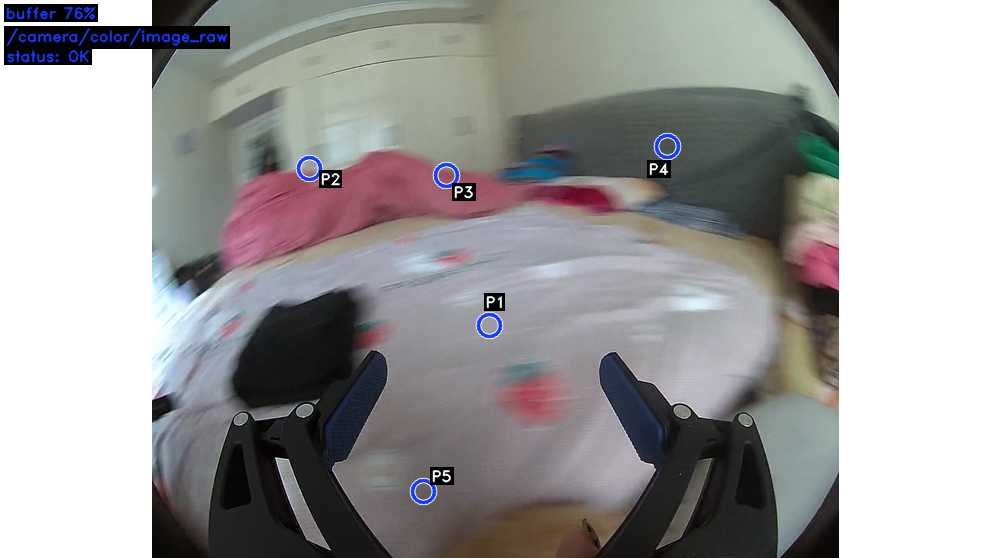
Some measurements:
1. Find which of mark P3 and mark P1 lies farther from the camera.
mark P3
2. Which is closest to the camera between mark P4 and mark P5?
mark P5
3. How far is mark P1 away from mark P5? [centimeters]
22.2 cm
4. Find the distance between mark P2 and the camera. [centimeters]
207.2 cm
